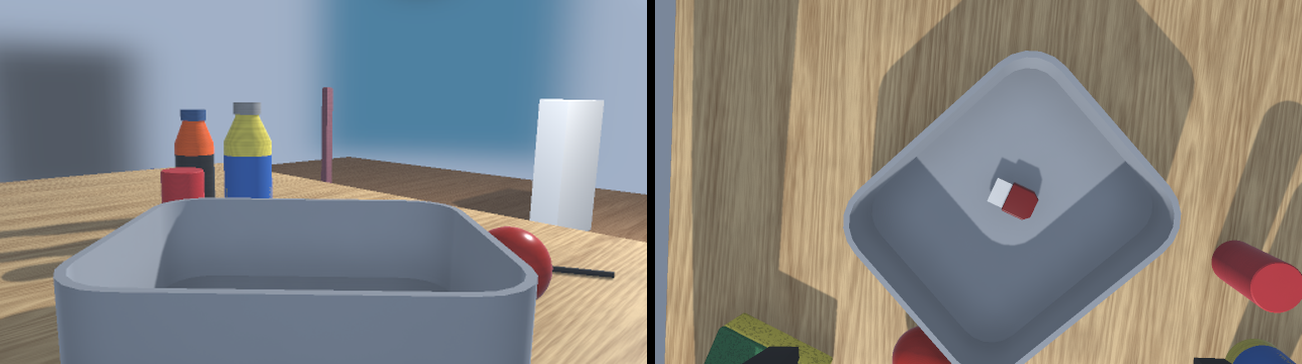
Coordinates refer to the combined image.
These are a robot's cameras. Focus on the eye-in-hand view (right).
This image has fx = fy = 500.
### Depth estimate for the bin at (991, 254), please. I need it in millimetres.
Around 464 millimetres.

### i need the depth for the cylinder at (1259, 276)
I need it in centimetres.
I'd estimate 37.2 centimetres.

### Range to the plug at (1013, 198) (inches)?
The plug at (1013, 198) sits about 17.4 inches away.

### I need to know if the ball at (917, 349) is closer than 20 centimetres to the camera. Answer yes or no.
No

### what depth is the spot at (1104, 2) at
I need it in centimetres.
Close to 43.7 centimetres.

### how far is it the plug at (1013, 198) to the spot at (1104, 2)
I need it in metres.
Around 0.190 metres, point to point.

